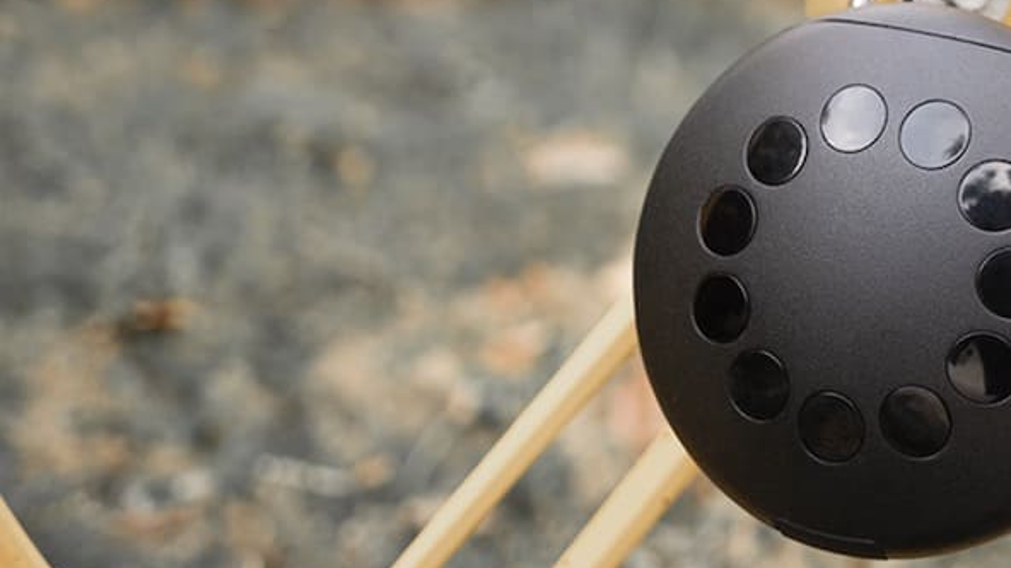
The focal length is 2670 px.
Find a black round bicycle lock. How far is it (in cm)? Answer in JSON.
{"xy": [902, 280], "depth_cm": 38.9}
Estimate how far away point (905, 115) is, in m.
0.395
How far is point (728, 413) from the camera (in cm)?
40.5
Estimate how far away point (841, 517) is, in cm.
40.4
